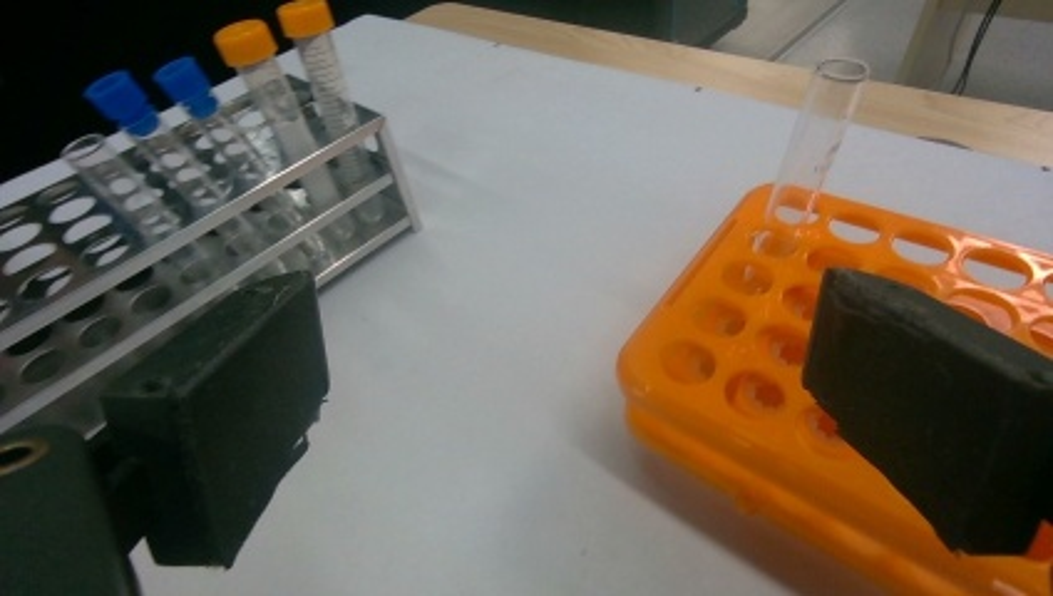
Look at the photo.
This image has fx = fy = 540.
the tube near (x=838, y=75) grasp width: 0.6 inches.
the blue cap near (x=180, y=78) compared to the orange rack near (x=721, y=410), nearer: The orange rack.
